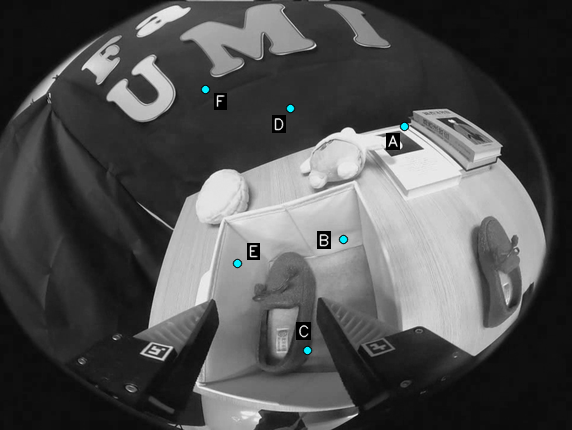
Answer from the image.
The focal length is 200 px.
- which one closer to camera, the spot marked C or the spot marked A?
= spot marked C
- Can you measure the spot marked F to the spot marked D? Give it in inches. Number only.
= 11.9
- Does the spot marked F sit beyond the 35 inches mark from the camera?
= no
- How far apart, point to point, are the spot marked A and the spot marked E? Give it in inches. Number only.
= 25.6
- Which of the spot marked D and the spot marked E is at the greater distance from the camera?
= spot marked D
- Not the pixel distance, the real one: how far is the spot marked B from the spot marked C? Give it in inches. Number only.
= 8.2
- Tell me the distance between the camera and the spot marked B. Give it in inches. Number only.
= 11.9
